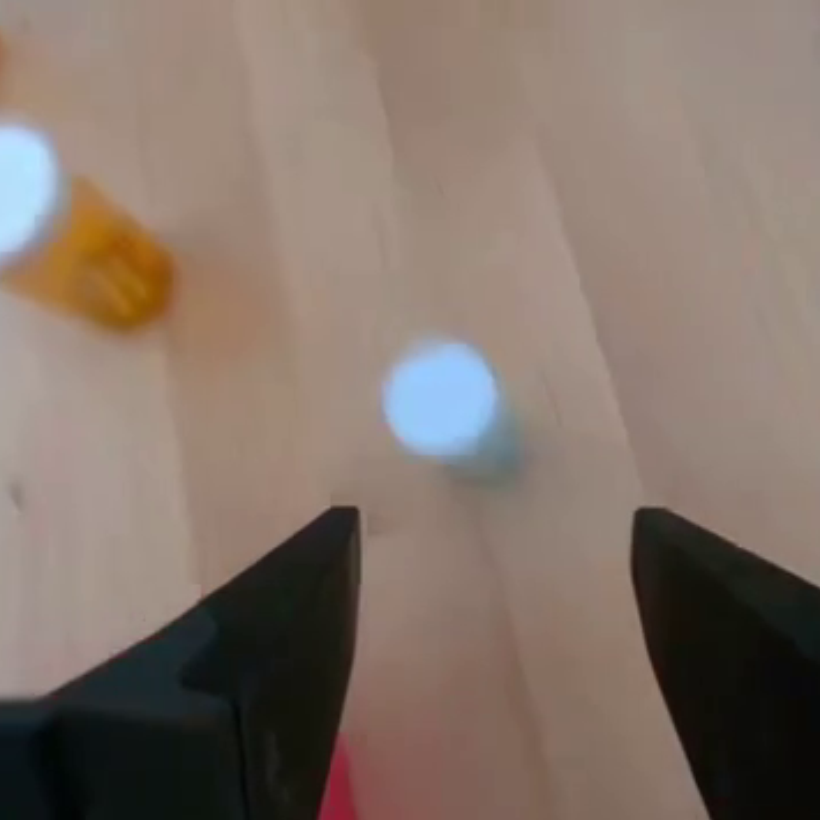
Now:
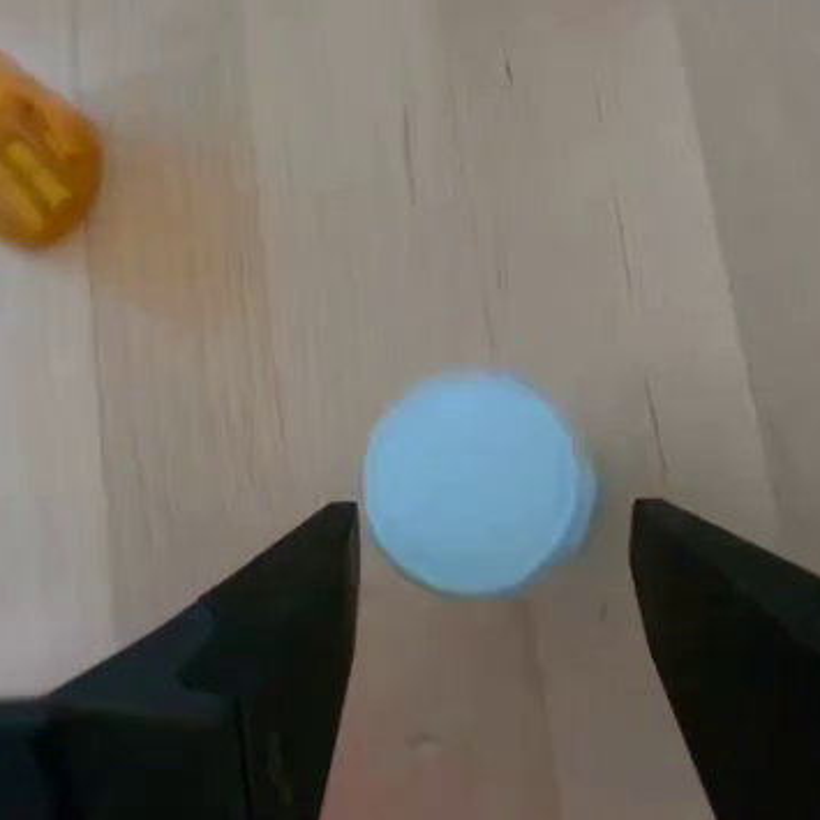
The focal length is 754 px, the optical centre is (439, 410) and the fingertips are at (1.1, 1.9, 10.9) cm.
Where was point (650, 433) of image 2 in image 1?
[549, 403]
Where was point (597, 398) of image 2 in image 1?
[514, 380]
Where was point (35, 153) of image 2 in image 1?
[127, 263]
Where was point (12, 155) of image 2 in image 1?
[112, 265]
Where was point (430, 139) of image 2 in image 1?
[394, 232]
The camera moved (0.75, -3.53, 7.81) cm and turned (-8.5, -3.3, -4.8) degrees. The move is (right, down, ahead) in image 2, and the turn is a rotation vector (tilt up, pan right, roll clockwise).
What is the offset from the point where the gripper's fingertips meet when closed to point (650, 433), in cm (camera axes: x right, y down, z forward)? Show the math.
Same point in image 1: (549, 403)
Lens distortion: small
With the camera's turn undone = (549, 403) rotated by (8.5, 3.3, 4.8) degrees = (600, 301)
Shift in y = 301 - 433 = -132 px
Pixels from centre = 301 - 410 = -109 px
Depth = (focal length * move down - pixels from centre * move ahead) / shift = (754 * (-3.53) - (-109) * 7.81) / (-132) = (-2661.62 - (-851.29)) / (-132) = -1810.33 / (-132) = 13.7 cm
Right of the camera = (x - centre x) * depth / focal length = (650 - 439) * 13.7 / 754 = 3.8 cm
Down from the camera = (y - centre y) * depth / focal length = (433 - 410) * 13.7 / 754 = 0.4 cm
Offset = (right, down, depth) - fingertips = (3.8, 0.4, 13.7) - (1.1, 1.9, 10.9) = (2.7, -1.5, 2.8) cm
Between the fingers? no
